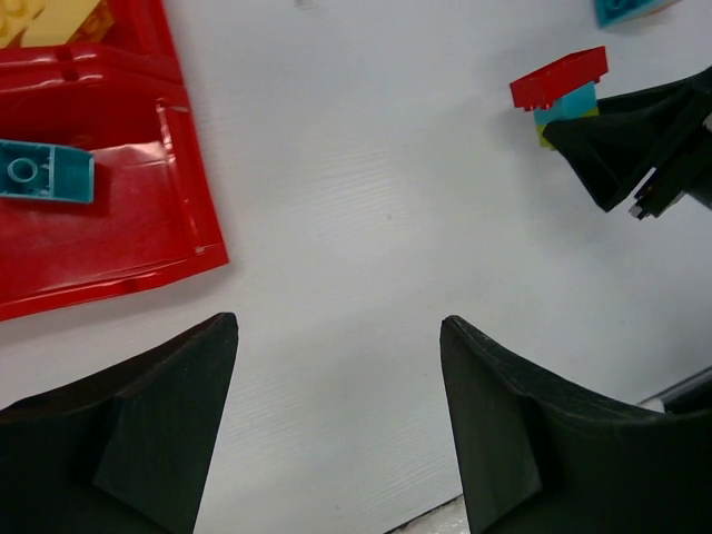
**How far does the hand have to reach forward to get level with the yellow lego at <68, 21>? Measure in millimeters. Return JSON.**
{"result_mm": 194}

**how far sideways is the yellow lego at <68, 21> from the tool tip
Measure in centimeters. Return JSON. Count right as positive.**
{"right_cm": -16.3}

